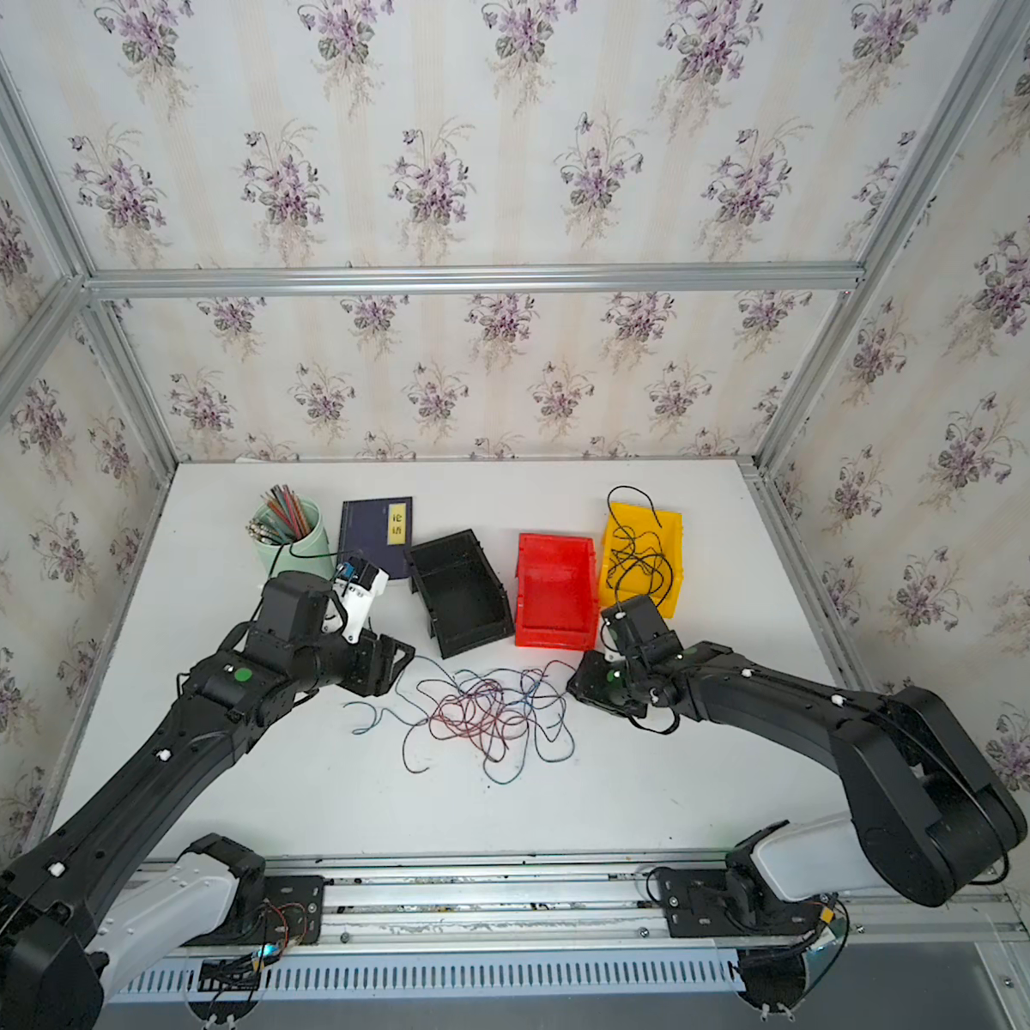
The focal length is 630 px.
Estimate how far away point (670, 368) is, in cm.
113.4
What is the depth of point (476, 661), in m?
0.95
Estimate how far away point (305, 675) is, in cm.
64.2
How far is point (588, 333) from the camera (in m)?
1.08
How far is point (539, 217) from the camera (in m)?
0.93
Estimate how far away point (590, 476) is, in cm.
128.3
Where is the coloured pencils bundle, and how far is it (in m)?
(281, 516), 0.978 m
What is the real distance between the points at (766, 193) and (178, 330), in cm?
94.3
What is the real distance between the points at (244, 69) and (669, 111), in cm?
54.9
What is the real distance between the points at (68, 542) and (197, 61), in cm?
68.3
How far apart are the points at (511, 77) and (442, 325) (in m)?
0.37
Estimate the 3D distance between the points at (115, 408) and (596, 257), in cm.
84.6
